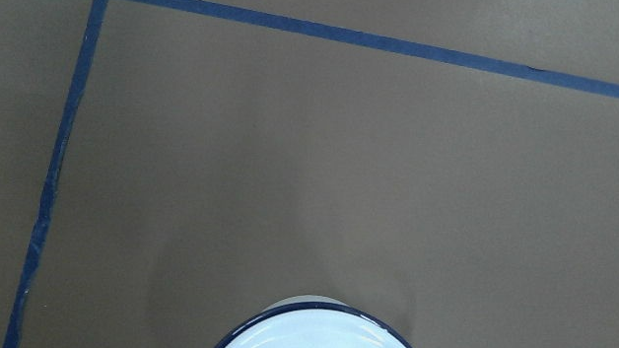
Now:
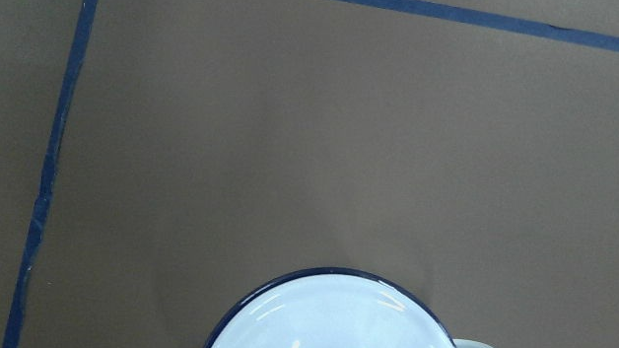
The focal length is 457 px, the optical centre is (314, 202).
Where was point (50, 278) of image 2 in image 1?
[46, 301]
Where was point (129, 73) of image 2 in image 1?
[128, 104]
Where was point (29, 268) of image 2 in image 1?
[26, 291]
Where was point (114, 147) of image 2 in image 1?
[112, 175]
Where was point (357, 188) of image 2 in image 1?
[343, 218]
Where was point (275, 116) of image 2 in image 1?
[267, 148]
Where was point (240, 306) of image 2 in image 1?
[232, 336]
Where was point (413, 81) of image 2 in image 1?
[398, 117]
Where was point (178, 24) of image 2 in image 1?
[176, 58]
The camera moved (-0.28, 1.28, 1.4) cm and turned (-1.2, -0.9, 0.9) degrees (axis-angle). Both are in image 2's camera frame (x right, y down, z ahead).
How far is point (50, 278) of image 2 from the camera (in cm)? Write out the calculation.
Same point in image 1: (46, 301)
Lens distortion: small
With the camera's turn undone = (46, 301) rotated by (1.2, 0.9, -0.9) degrees = (58, 294)
Parallax in y = 294 - 278 = 16 px
Pixels from centre = 294 - 202 = 92 px
Depth = (focal length * move down - pixels from centre * move ahead) / parallax = (457 * 1.28 - 92 * 1.4) / 16 = (584.96 - 128.8) / 16 = 456.16 / 16 = 28.5 cm
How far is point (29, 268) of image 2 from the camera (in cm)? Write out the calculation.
Same point in image 1: (26, 291)
Lens distortion: small
With the camera's turn undone = (26, 291) rotated by (1.2, 0.9, -0.9) degrees = (38, 285)
Parallax in y = 285 - 268 = 17 px
Pixels from centre = 285 - 202 = 83 px
Depth = (focal length * move down - pixels from centre * move ahead) / parallax = (457 * 1.28 - 83 * 1.4) / 17 = (584.96 - 116.2) / 17 = 468.76 / 17 = 27.6 cm
